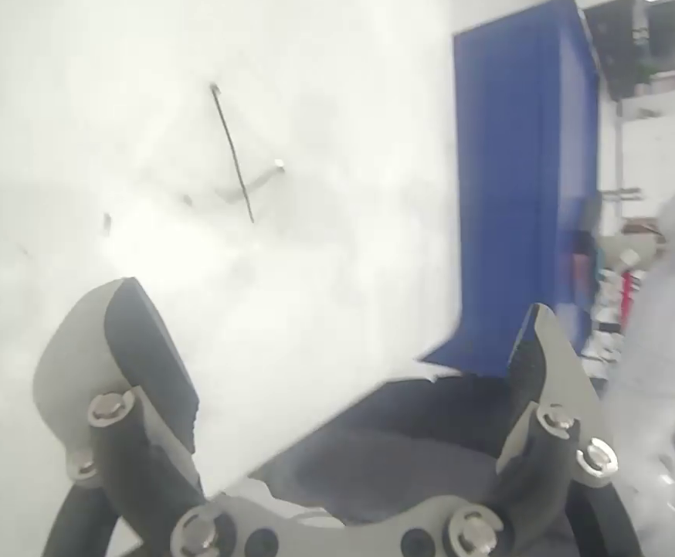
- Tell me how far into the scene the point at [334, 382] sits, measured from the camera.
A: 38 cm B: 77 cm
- A
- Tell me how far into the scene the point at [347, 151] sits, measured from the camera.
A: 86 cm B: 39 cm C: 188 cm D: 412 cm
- B
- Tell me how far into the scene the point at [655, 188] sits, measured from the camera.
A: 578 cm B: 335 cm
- A
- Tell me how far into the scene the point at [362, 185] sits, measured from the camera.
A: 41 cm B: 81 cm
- A
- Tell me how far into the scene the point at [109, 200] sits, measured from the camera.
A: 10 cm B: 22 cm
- B
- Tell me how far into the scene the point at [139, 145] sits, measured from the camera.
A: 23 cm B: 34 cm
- A
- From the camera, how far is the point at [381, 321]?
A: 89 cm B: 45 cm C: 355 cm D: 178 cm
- B
